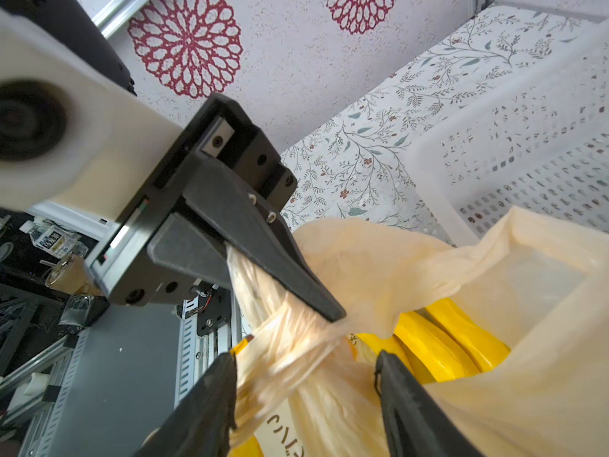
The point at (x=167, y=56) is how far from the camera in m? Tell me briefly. In camera coordinates, the point at (x=167, y=56) has a depth of 0.521 meters.
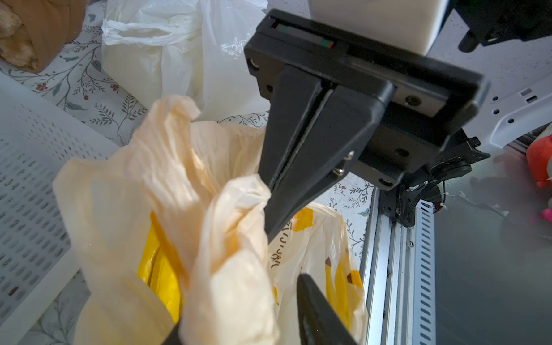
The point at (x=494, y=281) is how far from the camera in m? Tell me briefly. In camera coordinates, the point at (x=494, y=281) has a depth of 0.410 meters.
